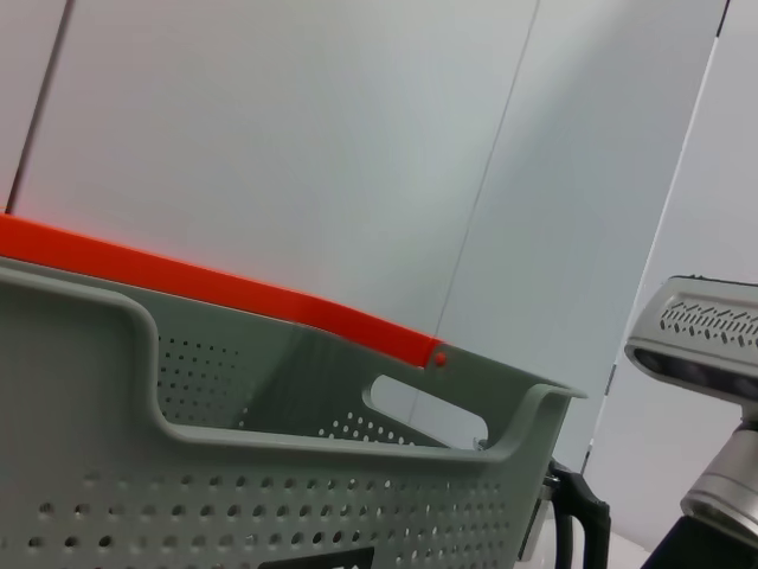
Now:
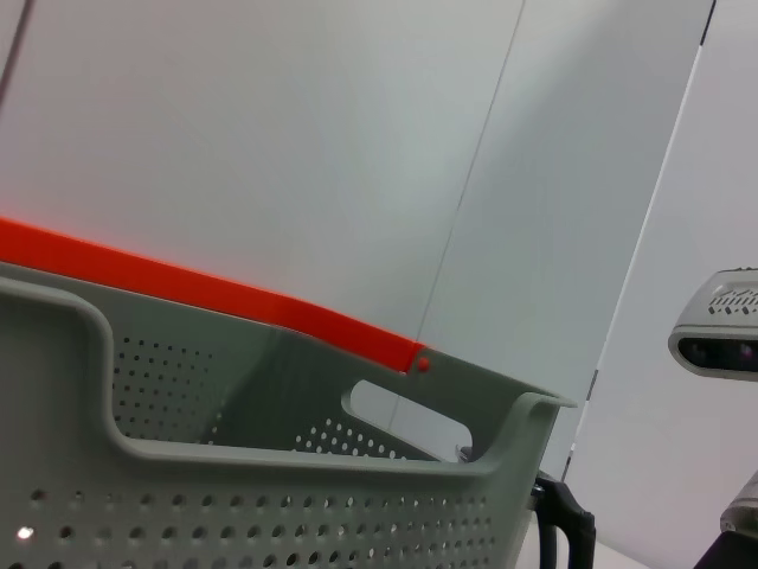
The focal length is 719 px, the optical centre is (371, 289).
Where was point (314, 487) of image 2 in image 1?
[337, 471]
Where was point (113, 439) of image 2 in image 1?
[157, 423]
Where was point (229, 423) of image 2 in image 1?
[255, 417]
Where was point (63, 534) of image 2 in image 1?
[113, 510]
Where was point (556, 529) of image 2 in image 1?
[572, 518]
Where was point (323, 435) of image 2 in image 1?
[345, 428]
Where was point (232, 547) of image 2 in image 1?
[263, 524]
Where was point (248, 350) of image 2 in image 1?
[272, 347]
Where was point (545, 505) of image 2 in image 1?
[561, 495]
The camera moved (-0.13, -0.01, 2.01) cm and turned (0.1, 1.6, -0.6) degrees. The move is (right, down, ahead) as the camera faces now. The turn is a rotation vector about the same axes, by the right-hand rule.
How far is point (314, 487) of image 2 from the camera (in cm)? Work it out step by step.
Match in image 1: (337, 471)
Lens distortion: small
Without the rotation = (337, 471) rotated by (-0.1, -1.6, 0.6) degrees = (315, 472)
Disparity in y = 472 - 487 = -15 px
Pixels from centre = 472 - 289 = 183 px
Depth = (focal length * move down - pixels from centre * move ahead) / disparity = (719 * (-0.01) - 183 * 2.01) / (-15) = (-7.19 - 367.83) / (-15) = -375.02 / (-15) = 25.0 cm
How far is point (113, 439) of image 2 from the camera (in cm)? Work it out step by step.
Match in image 1: (157, 423)
Lens distortion: small
Without the rotation = (157, 423) rotated by (-0.1, -1.6, 0.6) degrees = (133, 423)
Disparity in x = 133 - 113 = 20 px
Pixels from centre = 133 - 371 = -238 px
Depth = (focal length * move right - pixels from centre * move ahead) / disparity = (719 * (-0.13) - (-238) * 2.01) / 20 = (-93.47 - (-478.38)) / 20 = 384.91 / 20 = 19.2 cm
